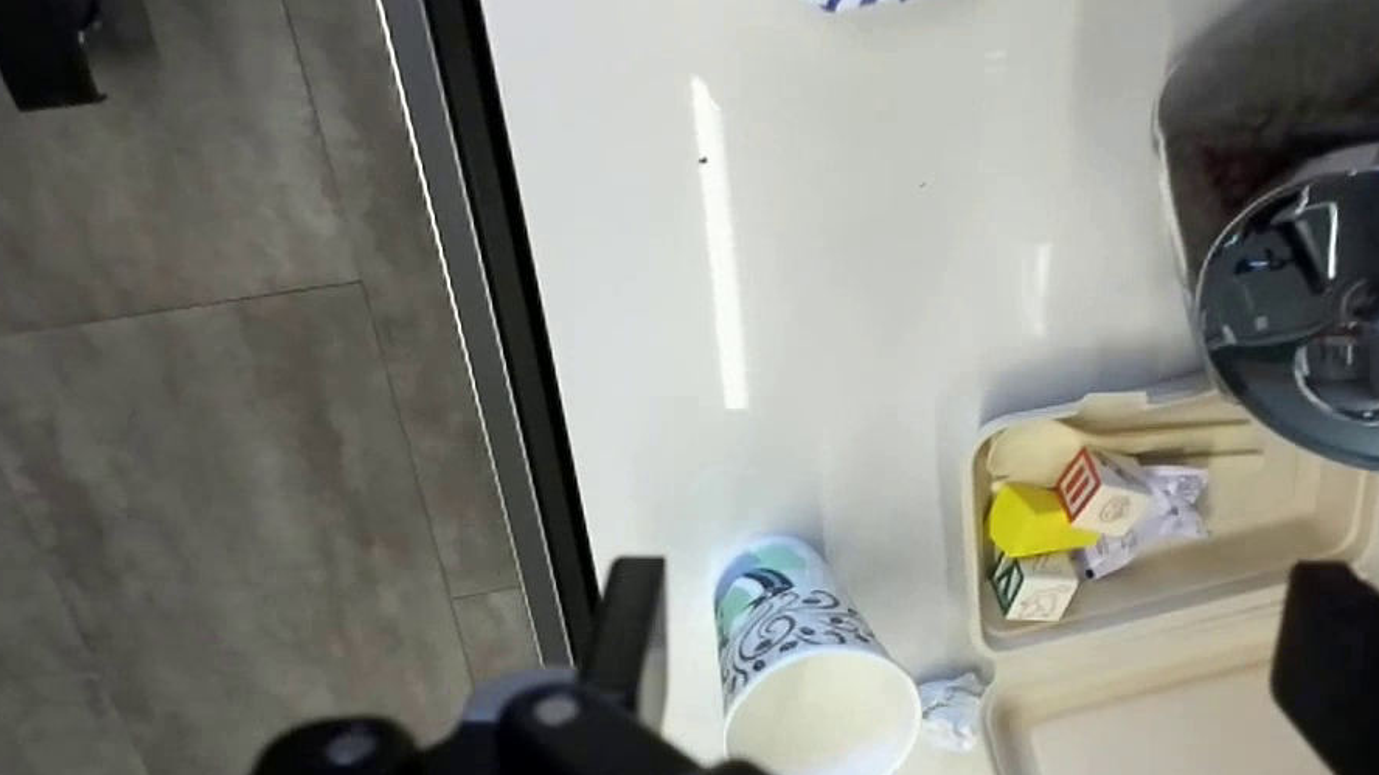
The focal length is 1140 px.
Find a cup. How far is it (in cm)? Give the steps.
Location: (820, 702)
Edge pixels: (723, 736), (868, 628)
Size in pixels = √((868 - 723)² + (736 - 628)²) = 181 px
True size ≈ 7.6 cm
Distance from the camera = focal length · true size / size in pixels = 1140 · 7.6 / 181 = 47.9 cm
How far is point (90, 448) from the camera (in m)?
1.363
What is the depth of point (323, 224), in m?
1.308
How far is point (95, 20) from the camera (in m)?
1.166
